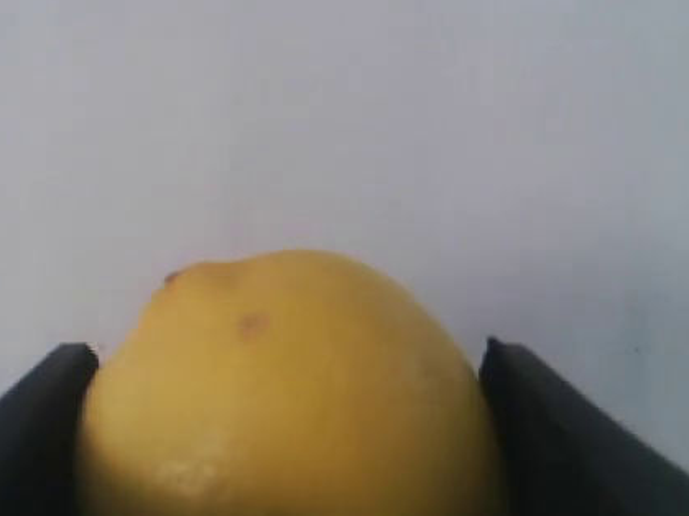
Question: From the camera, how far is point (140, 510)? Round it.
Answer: 9 centimetres

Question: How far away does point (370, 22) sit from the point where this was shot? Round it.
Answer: 20 centimetres

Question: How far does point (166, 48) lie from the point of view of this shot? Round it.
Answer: 18 centimetres

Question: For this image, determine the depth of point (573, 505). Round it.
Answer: 9 centimetres

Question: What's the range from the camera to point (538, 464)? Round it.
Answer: 10 centimetres

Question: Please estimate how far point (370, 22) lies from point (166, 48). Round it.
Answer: 5 centimetres

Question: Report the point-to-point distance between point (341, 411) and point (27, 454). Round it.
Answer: 3 centimetres

